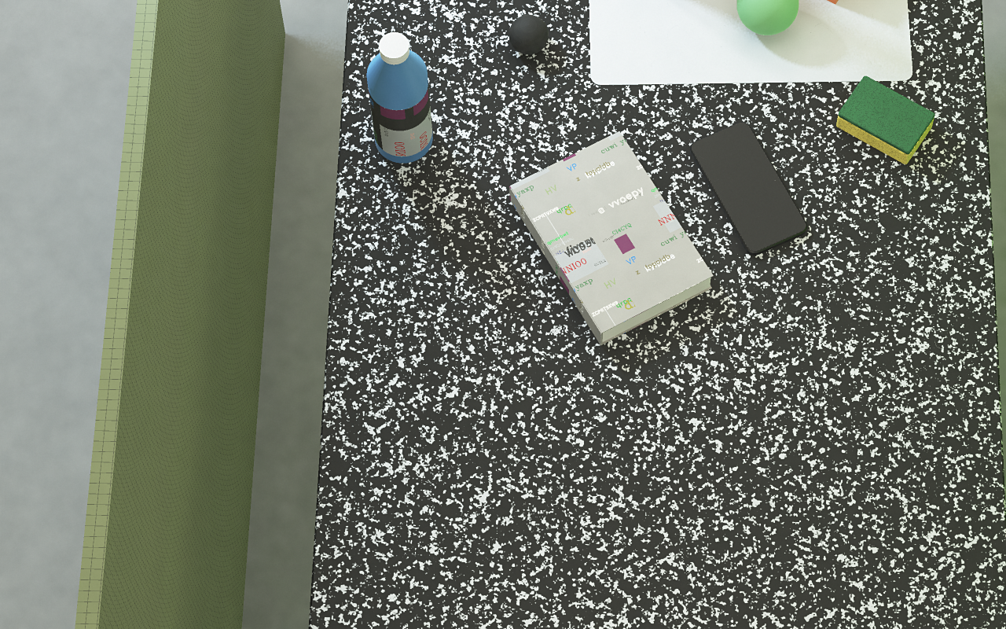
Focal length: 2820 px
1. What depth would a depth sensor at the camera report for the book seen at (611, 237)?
Looks like 2.92 m.
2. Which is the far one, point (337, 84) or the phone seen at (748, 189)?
Point (337, 84) is more distant.
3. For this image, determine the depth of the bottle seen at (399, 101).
The bottle seen at (399, 101) sits about 2.88 m away.
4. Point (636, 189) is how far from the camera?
Depth: 2.94 m.
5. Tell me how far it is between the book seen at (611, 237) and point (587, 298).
Just about 0.07 m.
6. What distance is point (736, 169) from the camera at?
Around 2.98 m.
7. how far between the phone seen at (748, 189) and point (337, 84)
That's roughly 0.92 m.
